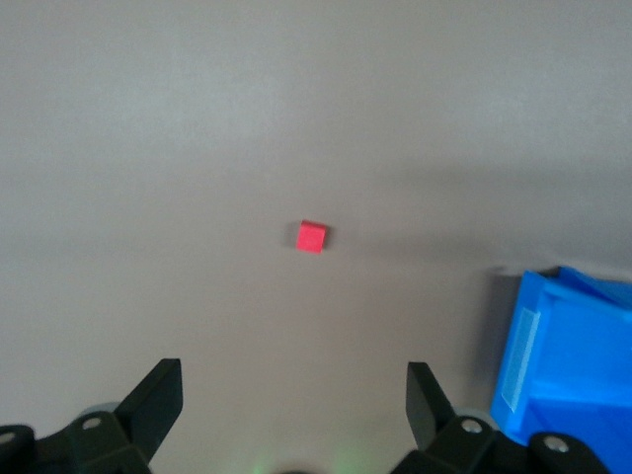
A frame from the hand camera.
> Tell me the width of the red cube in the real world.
Roughly 37 millimetres
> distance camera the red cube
Roughly 531 millimetres
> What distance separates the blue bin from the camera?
Roughly 601 millimetres
